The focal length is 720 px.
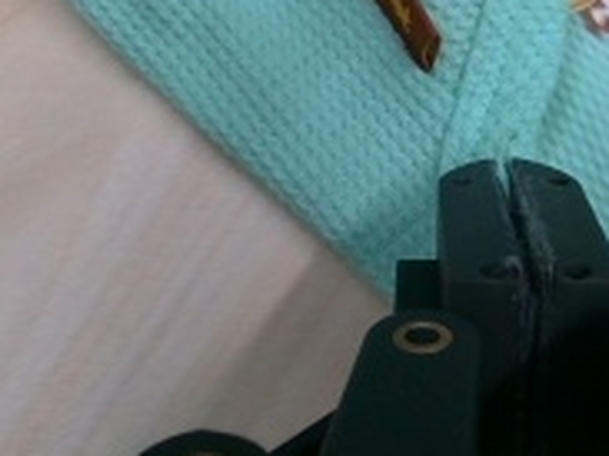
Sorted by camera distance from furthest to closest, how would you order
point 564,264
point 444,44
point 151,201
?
point 151,201 → point 444,44 → point 564,264

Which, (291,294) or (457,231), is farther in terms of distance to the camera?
(291,294)

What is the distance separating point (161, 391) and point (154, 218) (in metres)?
0.028

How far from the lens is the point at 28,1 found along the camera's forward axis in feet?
0.454

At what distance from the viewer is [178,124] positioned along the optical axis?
124 mm

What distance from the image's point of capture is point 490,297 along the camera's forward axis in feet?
0.244

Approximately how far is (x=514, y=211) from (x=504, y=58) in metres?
0.026

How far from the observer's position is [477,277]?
7.5 cm

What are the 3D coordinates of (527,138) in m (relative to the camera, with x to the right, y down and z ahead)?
(0.032, -0.013, 0.099)

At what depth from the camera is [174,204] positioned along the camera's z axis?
0.128 meters

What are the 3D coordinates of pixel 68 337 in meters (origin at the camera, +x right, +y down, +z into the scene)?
(-0.036, 0.017, 0.125)

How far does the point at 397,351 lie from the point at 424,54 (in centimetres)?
5.0

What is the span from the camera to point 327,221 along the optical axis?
0.107 m

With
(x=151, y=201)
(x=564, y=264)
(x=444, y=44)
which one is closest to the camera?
(x=564, y=264)

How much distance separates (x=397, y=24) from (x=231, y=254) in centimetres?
4.7

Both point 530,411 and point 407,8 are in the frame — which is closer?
point 530,411

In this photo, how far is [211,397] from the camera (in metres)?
0.120

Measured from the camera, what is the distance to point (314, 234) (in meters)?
0.115

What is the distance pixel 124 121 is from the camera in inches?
5.19

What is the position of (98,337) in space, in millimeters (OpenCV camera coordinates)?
(-32, 17, 124)

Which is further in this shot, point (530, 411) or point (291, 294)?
point (291, 294)

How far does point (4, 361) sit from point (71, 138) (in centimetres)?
3.7

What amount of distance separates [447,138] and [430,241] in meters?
0.015
